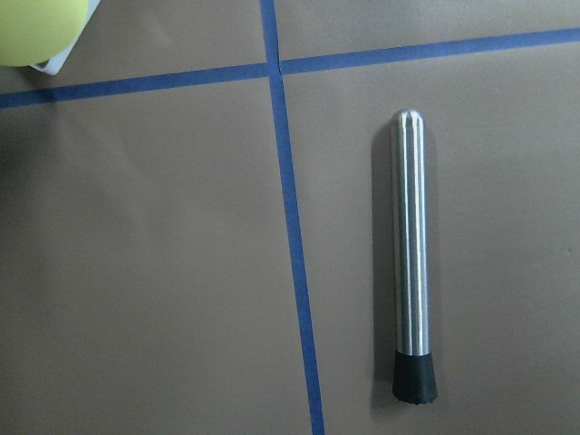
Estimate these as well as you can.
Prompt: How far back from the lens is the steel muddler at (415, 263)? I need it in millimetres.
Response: Roughly 299 millimetres from the viewpoint.

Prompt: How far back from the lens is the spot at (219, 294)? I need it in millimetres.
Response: Roughly 315 millimetres from the viewpoint.

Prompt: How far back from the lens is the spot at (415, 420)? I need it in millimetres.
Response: Roughly 333 millimetres from the viewpoint.

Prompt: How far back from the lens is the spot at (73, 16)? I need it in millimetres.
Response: Roughly 210 millimetres from the viewpoint.

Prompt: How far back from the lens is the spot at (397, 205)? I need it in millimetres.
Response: Roughly 301 millimetres from the viewpoint.

